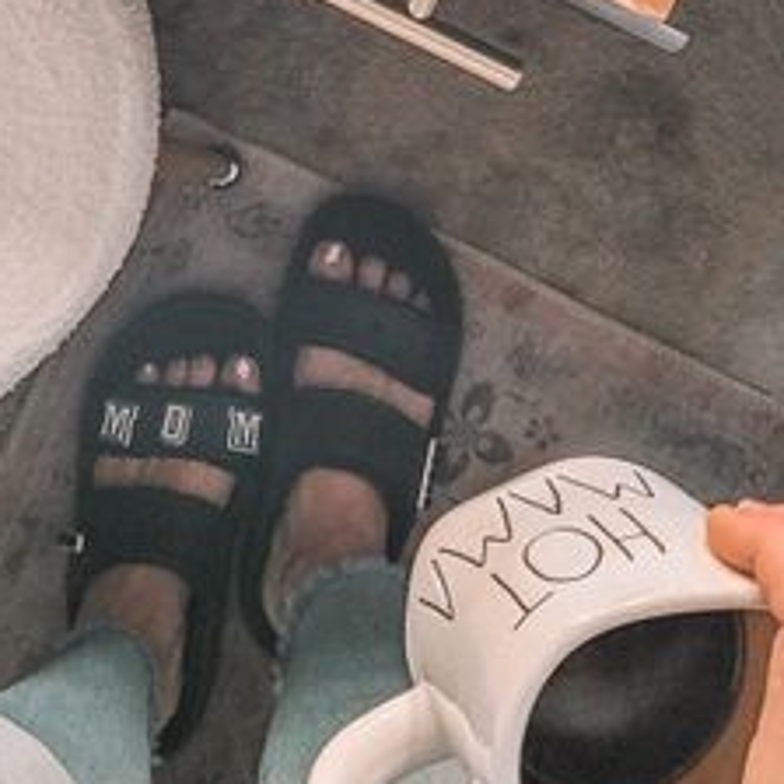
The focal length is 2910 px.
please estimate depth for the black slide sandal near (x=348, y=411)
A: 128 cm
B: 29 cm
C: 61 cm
A
